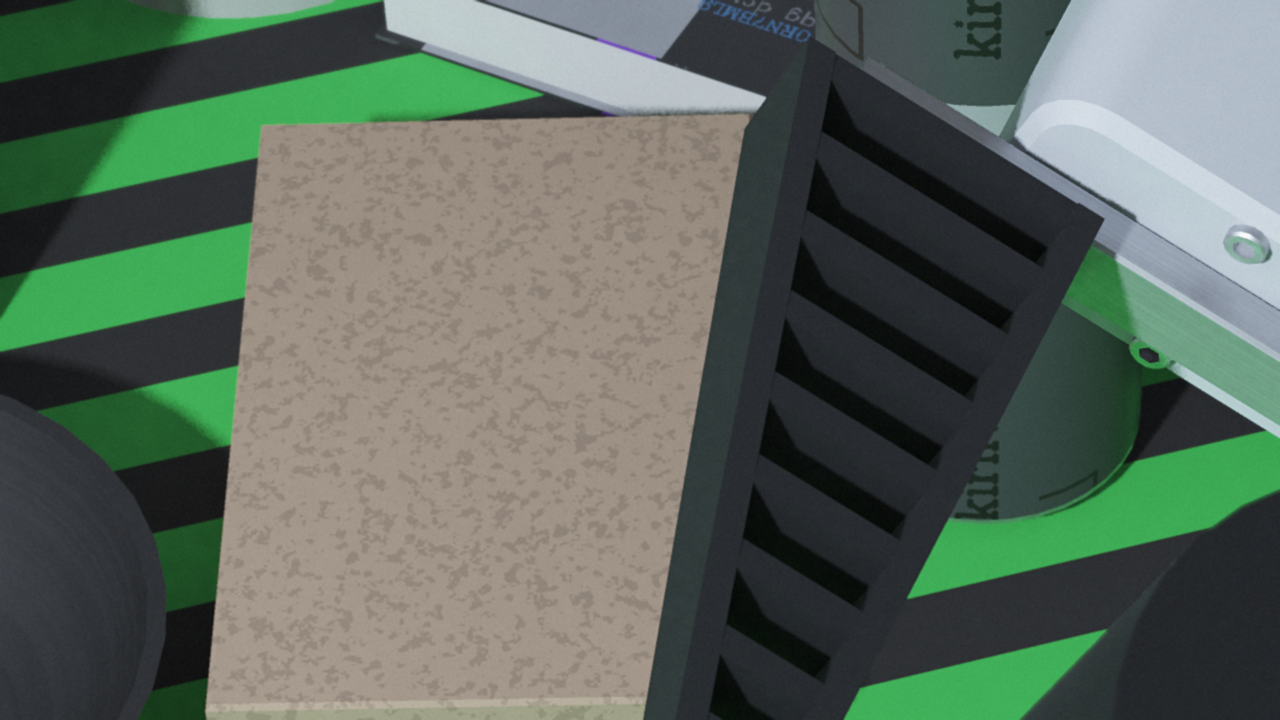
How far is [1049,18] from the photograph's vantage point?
0.787 meters

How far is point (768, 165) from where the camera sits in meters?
0.558

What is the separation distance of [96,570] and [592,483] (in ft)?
0.268

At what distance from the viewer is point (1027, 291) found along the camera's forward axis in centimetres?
55.4

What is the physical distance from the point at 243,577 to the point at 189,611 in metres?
0.041

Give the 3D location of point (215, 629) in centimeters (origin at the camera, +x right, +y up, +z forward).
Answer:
(-6.7, -4.2, 82.1)

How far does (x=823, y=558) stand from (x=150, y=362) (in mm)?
384

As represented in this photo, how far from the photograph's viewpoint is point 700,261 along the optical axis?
34.35 inches

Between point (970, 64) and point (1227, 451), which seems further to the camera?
point (1227, 451)

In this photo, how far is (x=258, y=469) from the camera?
0.844 metres

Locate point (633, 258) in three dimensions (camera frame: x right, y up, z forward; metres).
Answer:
(-0.001, 0.017, 0.874)

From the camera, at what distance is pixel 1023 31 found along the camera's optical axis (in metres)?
0.788

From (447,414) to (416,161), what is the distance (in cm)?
6.0

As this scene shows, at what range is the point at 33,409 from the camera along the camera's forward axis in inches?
35.45

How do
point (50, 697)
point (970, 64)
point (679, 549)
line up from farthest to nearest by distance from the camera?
point (50, 697)
point (970, 64)
point (679, 549)

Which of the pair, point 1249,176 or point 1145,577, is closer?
point 1249,176

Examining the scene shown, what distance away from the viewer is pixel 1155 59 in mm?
564

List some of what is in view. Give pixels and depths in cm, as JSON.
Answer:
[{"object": "box", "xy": [465, 414], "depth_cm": 85.0}]
